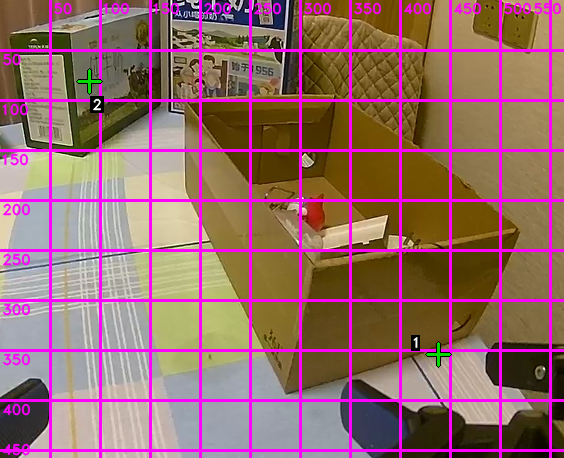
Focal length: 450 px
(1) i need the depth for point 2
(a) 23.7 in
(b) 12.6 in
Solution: a
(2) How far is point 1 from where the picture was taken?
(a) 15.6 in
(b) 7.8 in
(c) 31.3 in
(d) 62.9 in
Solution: a
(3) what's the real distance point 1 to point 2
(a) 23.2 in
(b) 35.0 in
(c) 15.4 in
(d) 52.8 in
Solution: a
